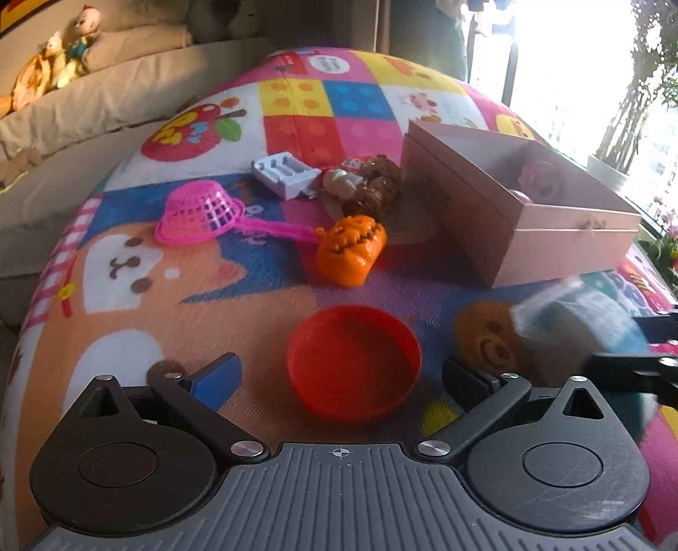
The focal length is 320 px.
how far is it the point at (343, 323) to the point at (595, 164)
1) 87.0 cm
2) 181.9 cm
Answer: 2
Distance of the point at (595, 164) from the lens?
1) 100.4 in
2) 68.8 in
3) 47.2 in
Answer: 3
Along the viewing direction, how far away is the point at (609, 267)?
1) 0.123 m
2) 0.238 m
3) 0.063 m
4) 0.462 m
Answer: 2
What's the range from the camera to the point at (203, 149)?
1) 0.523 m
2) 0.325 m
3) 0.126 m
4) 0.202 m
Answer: 2
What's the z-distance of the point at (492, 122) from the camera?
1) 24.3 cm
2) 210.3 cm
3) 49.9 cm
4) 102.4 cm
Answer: 3
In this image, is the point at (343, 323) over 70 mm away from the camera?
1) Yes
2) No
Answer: 1
